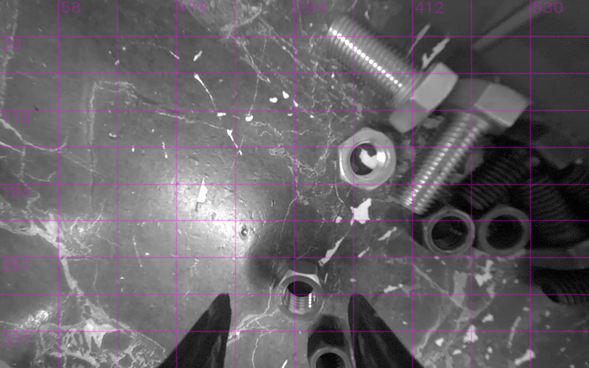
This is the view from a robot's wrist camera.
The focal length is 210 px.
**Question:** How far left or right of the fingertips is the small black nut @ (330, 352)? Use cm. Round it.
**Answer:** Right 2 centimetres.

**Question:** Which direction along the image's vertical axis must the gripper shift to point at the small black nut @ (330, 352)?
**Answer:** Down.

